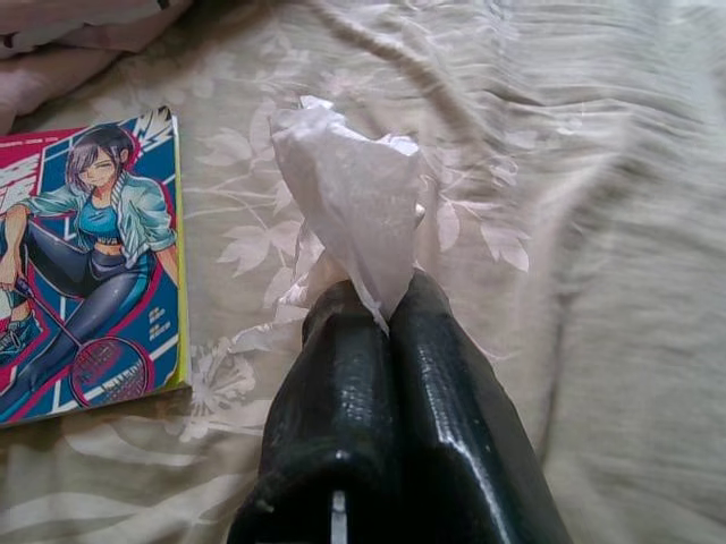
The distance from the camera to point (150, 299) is 28 centimeters.
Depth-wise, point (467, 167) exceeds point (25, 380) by 7 centimeters.
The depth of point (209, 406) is 25 centimeters.
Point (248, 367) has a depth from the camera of 26 centimeters.
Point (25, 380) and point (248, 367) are 13 centimeters apart.
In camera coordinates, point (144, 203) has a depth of 31 centimeters.
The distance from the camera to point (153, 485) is 25 centimeters.
